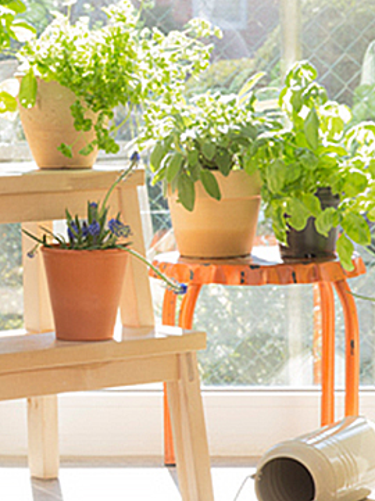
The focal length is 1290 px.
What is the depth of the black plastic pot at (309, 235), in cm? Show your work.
Edge pixels: (319, 187), (319, 259)
True size ≈ 15.7 cm
Apparent size = 259 − 187 = 72 px
Depth = focal length × true size ÷ apparent size = 1290 × 15.7 ÷ 72 = 281.3 cm
